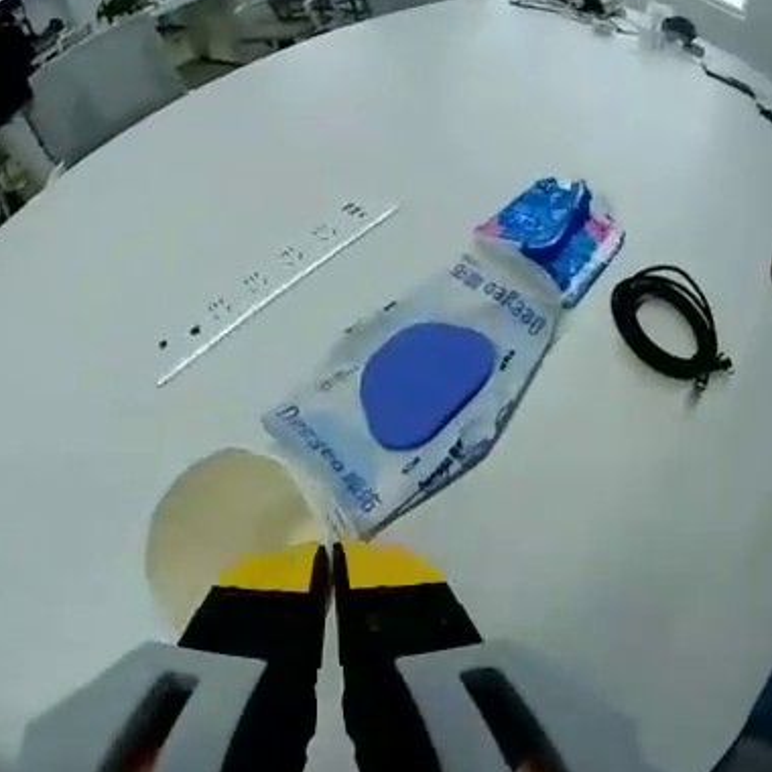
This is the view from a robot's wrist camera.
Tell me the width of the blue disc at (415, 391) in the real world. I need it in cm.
about 7.2 cm
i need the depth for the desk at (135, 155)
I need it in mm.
about 614 mm
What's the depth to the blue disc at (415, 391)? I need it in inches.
about 11.4 in
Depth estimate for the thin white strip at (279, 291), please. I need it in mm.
about 379 mm
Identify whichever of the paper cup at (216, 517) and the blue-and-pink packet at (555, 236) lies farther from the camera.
the blue-and-pink packet
